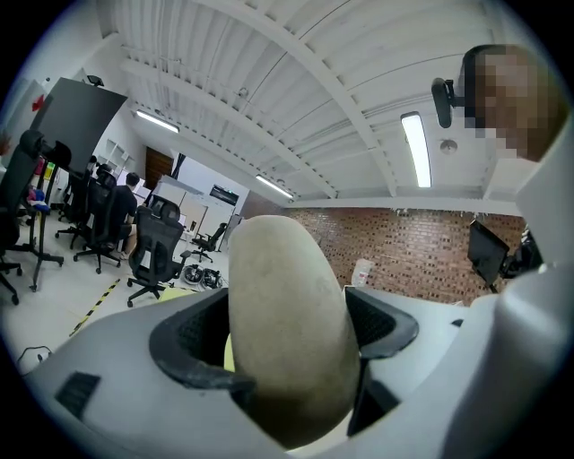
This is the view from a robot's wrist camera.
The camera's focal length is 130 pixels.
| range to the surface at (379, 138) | 1.46 m. |
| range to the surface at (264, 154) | 2.94 m. |
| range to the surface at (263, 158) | 3.10 m. |
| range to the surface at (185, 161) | 4.59 m. |
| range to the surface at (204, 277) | 2.03 m. |
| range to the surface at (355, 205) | 2.83 m. |
